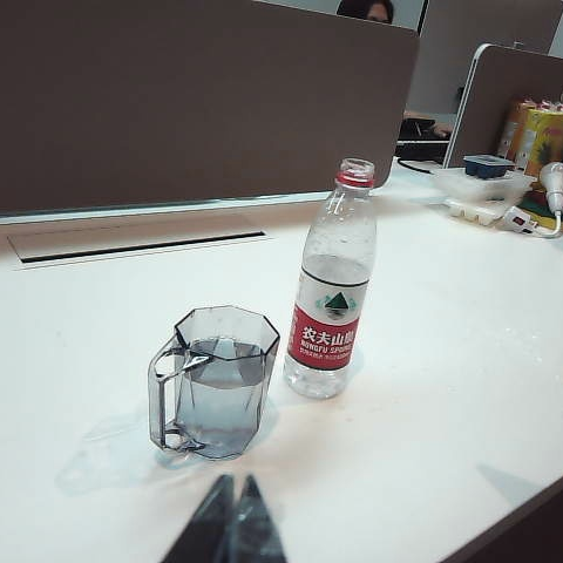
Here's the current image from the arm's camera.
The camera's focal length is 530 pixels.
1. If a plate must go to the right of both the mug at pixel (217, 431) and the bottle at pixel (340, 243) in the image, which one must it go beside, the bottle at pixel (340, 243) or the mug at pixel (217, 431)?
the bottle
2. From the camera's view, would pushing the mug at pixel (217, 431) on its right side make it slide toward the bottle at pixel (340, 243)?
no
